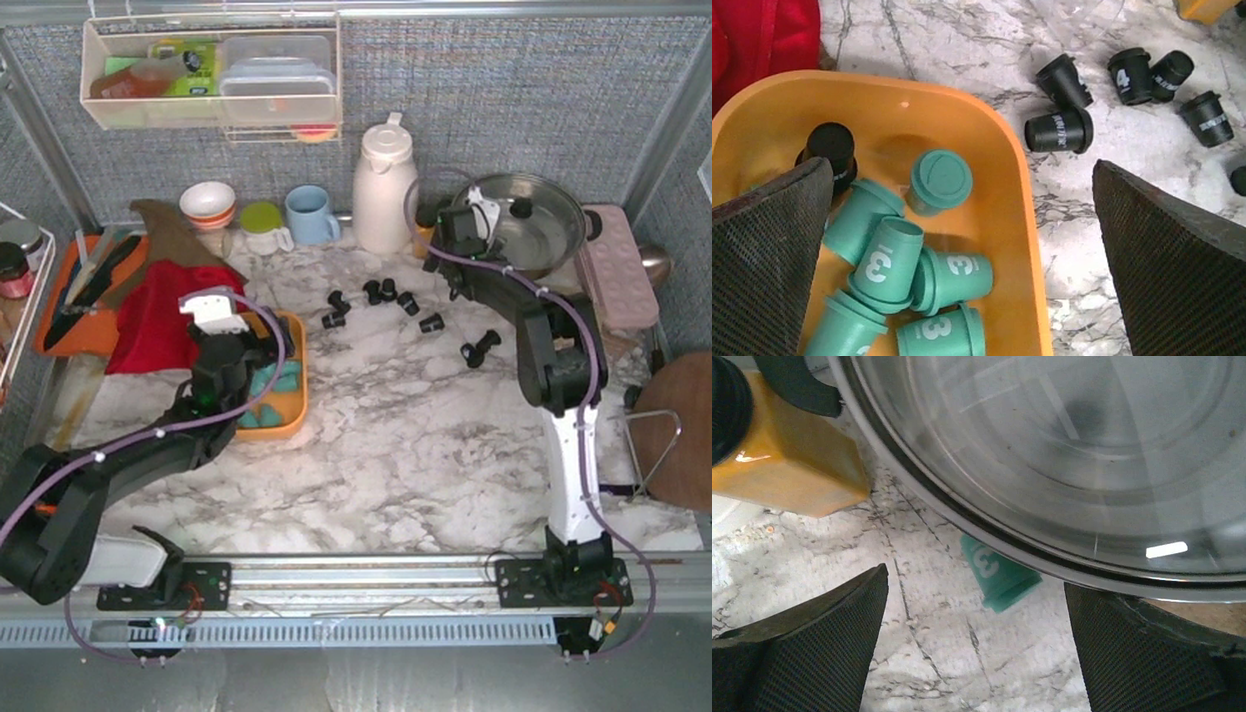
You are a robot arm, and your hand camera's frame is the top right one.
(1) To grab the basket at x=1032, y=264, do I steer left or right?
Solution: Going by the photo, right.
(2) How far does the hand need to go straight ahead to be even with the basket at x=1032, y=264?
Solution: Roughly 0.006 m.
